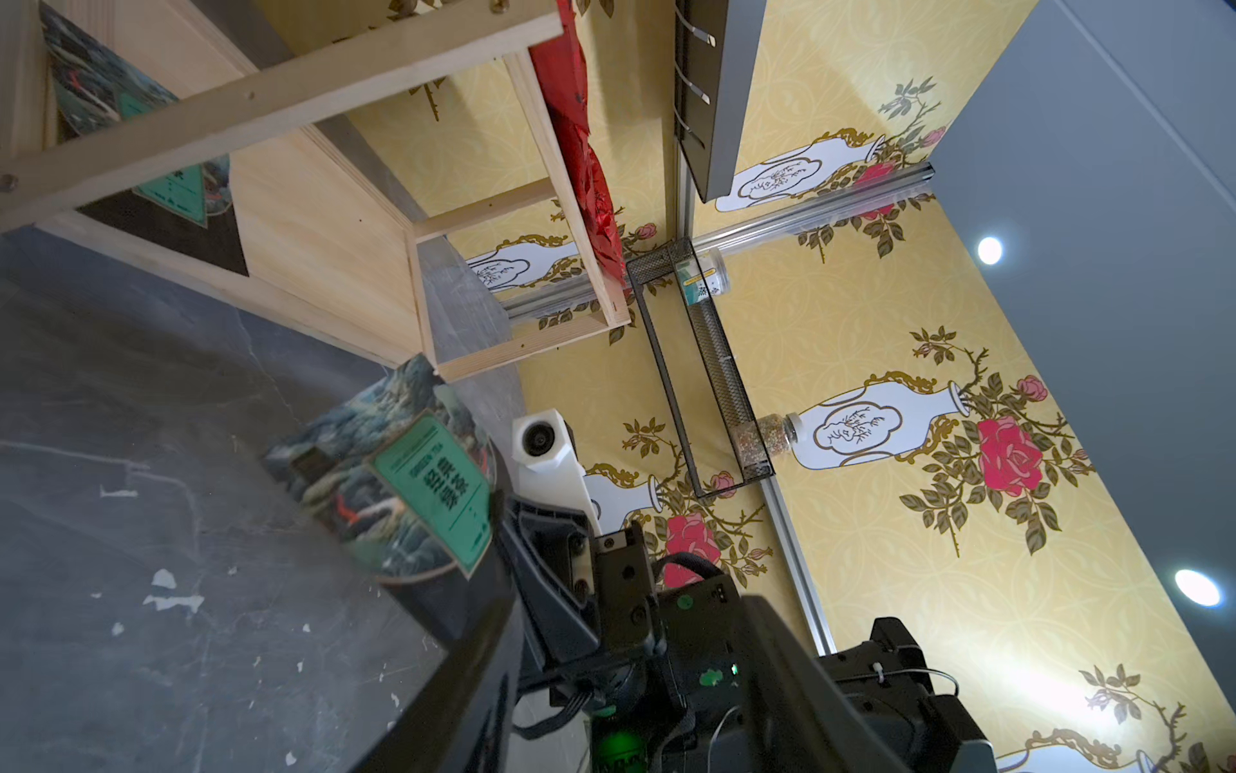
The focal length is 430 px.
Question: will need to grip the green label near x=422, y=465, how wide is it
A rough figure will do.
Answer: About 3 cm across.

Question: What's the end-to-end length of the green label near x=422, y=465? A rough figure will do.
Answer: Roughly 5 cm at its longest.

